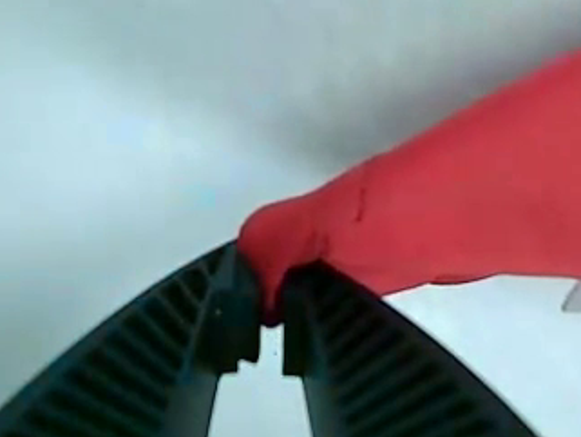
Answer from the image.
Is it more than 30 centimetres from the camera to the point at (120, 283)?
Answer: No.
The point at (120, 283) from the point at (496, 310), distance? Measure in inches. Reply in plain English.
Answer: The segment joining the point at (120, 283) and the point at (496, 310) has a length of 4 inches.
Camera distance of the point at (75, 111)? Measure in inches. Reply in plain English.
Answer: The distance between the lens and the point at (75, 111) is 8 inches.
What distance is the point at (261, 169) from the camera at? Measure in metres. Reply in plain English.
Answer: The z-distance from the camera to the point at (261, 169) is 0.20 metres.
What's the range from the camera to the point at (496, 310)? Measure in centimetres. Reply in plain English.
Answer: The distance from the camera to the point at (496, 310) is 21 centimetres.
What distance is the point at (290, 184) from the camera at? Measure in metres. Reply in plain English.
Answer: The point at (290, 184) is at a depth of 0.20 metres.
